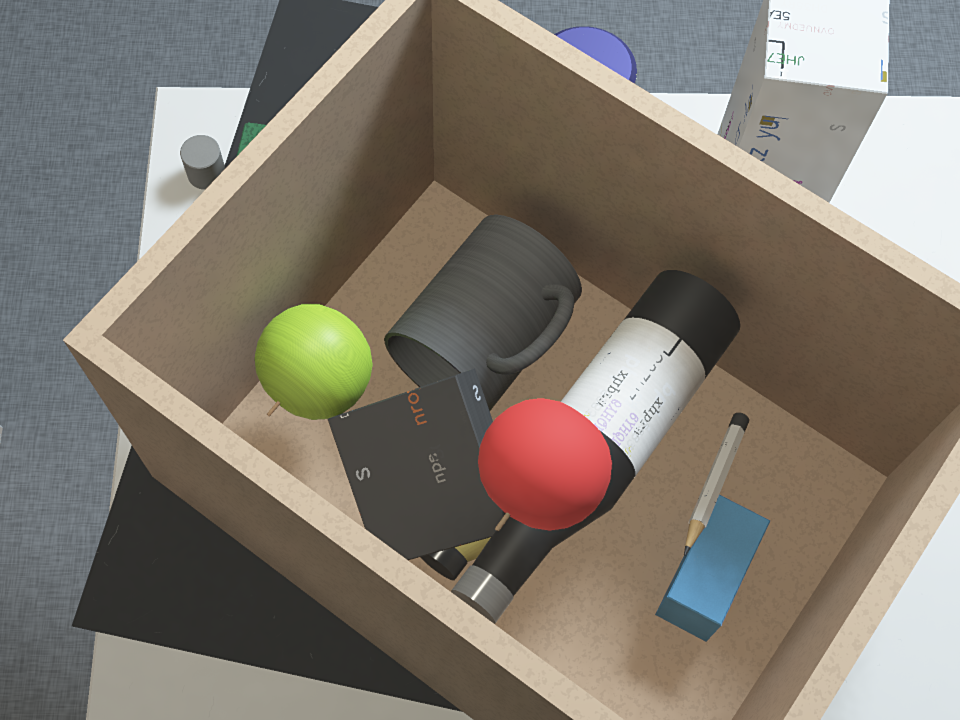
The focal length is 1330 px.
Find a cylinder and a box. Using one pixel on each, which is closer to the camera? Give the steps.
Cylinder: pixel (202, 160), depth ~ 92.4 cm
Box: pixel (713, 570), depth ~ 79.5 cm
Comparison: 79.5 < 92.4
Closer: box
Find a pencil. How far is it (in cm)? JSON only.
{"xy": [716, 478], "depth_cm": 81.3}
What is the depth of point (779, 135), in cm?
82.2
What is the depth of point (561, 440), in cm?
64.8
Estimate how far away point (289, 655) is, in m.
0.822
